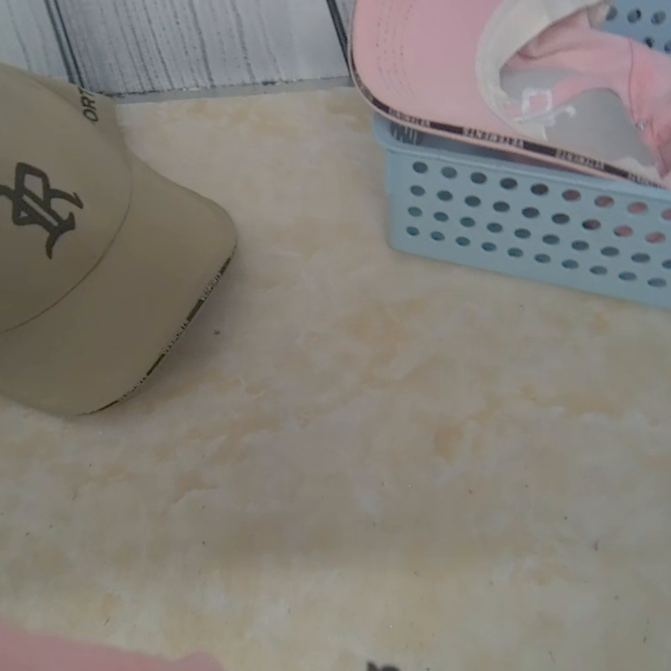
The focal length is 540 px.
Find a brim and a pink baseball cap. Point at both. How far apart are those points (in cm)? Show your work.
Brim: at (78, 357), depth ≈ 31.1 cm
Pink baseball cap: at (480, 52), depth ≈ 27.5 cm
Offset in the image plane ≈ 26.2 cm
Depth offset = 31.1 - 27.5 = 3.6 cm
Distance = sqrt(offset in the image plane^2 + depth offset^2) = sqrt(26.2^2 + 3.6^2) = 26.4 cm
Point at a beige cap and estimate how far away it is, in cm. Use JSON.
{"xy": [18, 253], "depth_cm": 29.0}
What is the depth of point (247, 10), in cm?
39.7
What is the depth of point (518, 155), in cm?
25.5
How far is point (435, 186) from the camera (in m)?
0.279
